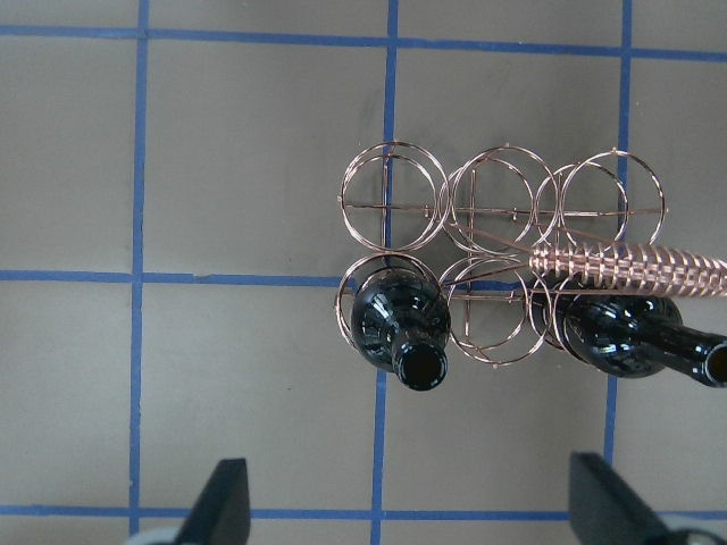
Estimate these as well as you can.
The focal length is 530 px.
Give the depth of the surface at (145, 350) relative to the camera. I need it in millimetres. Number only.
525

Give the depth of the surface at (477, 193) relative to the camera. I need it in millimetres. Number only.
530

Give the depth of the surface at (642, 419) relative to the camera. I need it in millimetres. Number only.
546

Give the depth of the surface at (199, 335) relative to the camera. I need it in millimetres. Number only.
527

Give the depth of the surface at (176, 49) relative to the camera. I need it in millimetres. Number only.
513

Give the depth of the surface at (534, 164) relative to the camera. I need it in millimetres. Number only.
529

